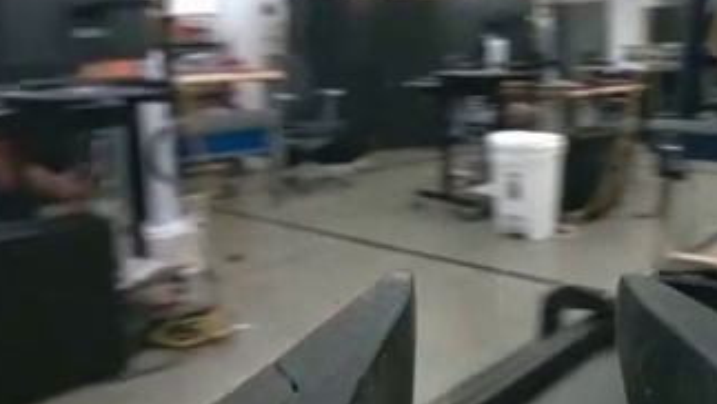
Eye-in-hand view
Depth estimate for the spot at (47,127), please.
Measured from the camera, the spot at (47,127) is 10.4 feet away.
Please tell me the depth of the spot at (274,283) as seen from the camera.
The distance from the camera to the spot at (274,283) is 11.5 feet.
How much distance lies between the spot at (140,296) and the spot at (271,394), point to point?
The distance separating the spot at (140,296) and the spot at (271,394) is roughly 9.9 feet.
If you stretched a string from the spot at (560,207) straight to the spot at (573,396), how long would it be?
The spot at (573,396) lies at a distance from the spot at (560,207) of about 12.2 feet.
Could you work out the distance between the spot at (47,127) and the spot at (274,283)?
A straight line from the spot at (47,127) to the spot at (274,283) would be 3.9 feet long.
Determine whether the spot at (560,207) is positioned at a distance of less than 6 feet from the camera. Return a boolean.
False
